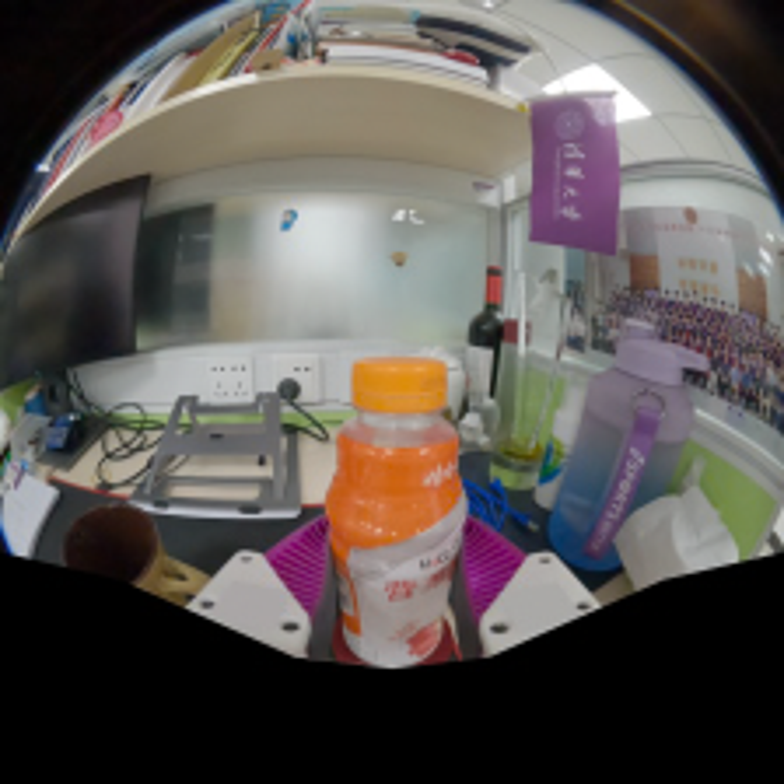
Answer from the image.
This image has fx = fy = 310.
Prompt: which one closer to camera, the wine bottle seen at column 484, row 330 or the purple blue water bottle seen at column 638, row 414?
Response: The purple blue water bottle.

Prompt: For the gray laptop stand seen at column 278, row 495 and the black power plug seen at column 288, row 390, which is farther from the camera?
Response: The black power plug.

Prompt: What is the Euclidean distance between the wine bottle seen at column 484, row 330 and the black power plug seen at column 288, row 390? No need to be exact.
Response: 32 cm.

